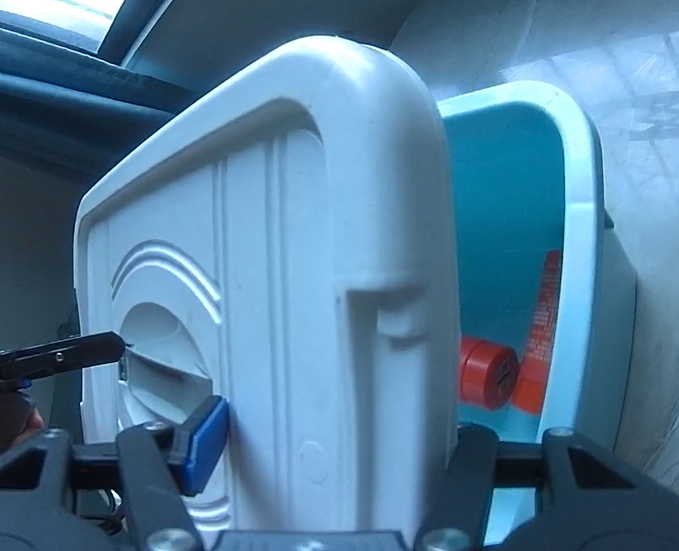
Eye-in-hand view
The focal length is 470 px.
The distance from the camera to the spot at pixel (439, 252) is 8.5 centimeters.
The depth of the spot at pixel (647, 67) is 25.9 centimeters.
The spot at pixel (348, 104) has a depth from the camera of 8.6 centimeters.
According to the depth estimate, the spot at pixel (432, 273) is 8.4 centimeters from the camera.
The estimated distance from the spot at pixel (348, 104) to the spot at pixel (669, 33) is 32.0 centimeters.
